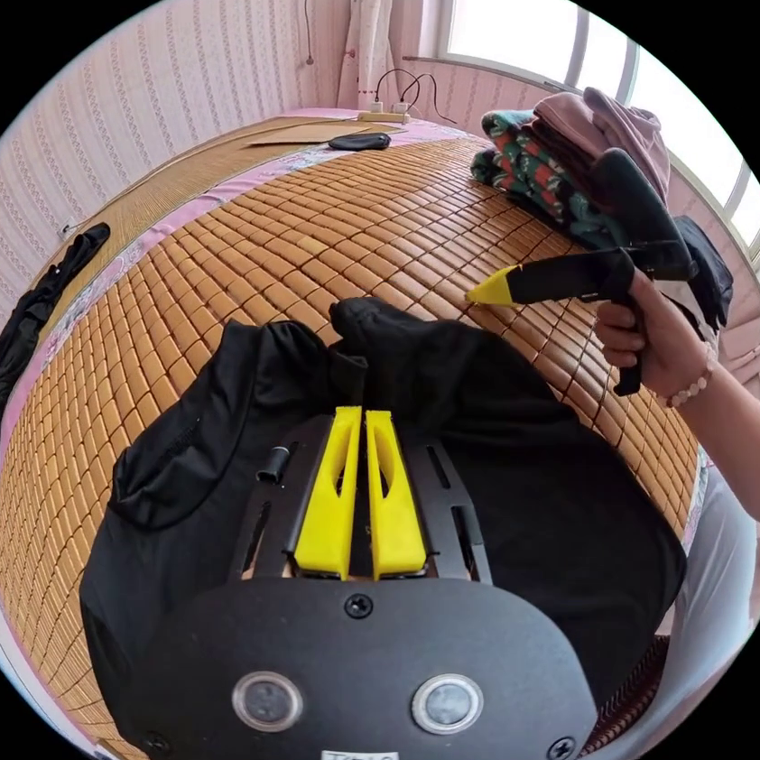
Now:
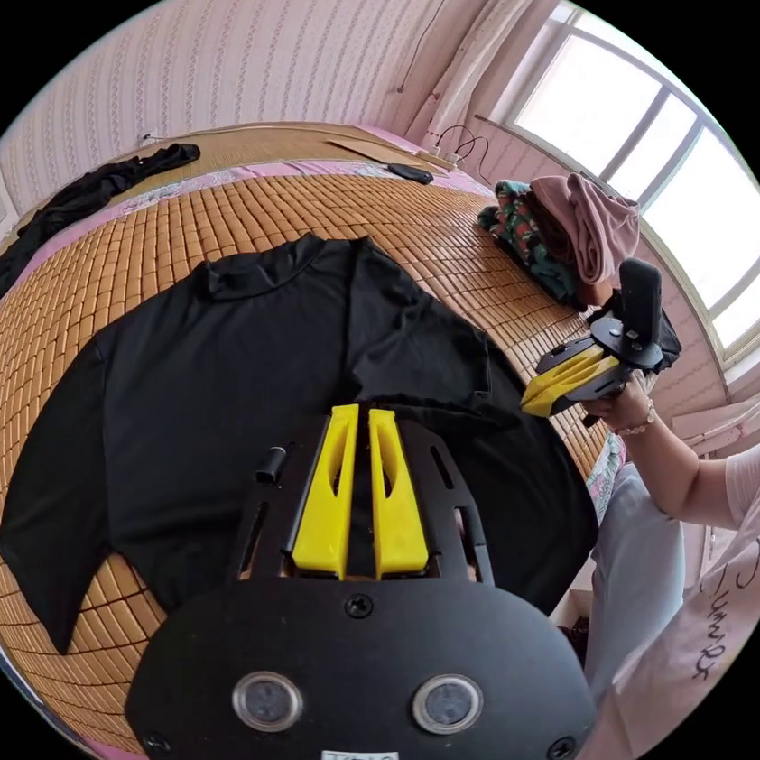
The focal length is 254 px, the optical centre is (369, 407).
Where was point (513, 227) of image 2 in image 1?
[527, 173]
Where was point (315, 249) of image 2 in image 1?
[254, 358]
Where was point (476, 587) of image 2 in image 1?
on the gripper
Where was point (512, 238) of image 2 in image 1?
[530, 190]
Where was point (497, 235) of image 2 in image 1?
[507, 188]
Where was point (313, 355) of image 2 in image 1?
hidden
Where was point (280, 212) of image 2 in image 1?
[195, 291]
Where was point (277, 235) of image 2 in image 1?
[197, 342]
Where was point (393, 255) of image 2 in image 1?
[386, 297]
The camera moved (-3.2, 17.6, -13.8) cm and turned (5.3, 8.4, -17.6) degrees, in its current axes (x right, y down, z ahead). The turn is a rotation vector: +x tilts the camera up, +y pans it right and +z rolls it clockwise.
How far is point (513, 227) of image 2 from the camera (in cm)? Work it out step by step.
Same point in image 1: (527, 173)
Lens distortion: too large to triangulate
Depth ≈ 48.3 cm
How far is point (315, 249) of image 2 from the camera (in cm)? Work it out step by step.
Same point in image 1: (254, 358)
Lens distortion: too large to triangulate
Depth ≈ 32.6 cm
